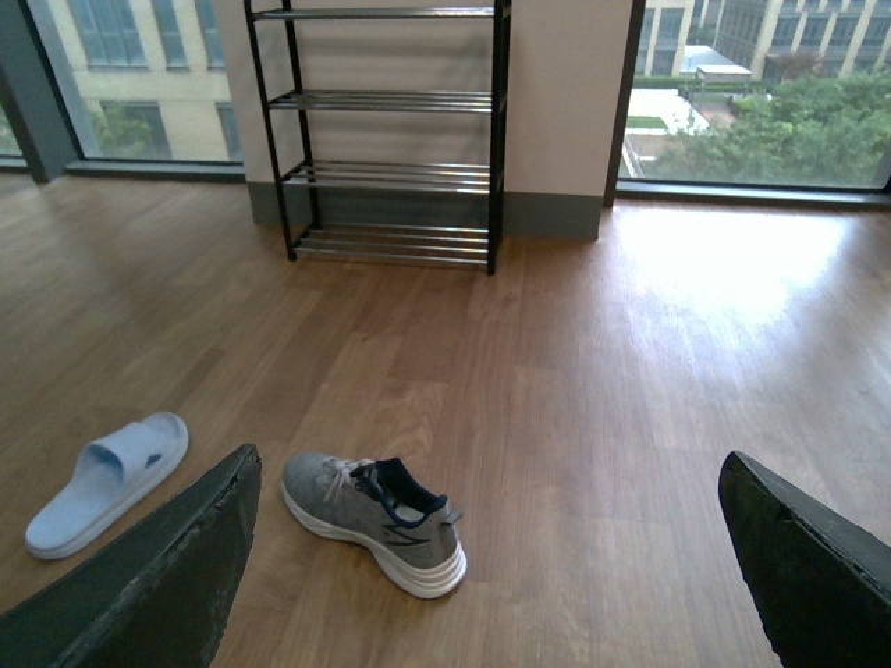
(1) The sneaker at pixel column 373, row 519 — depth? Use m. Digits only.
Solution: 0.605
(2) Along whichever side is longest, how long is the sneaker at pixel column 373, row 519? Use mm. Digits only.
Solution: 258
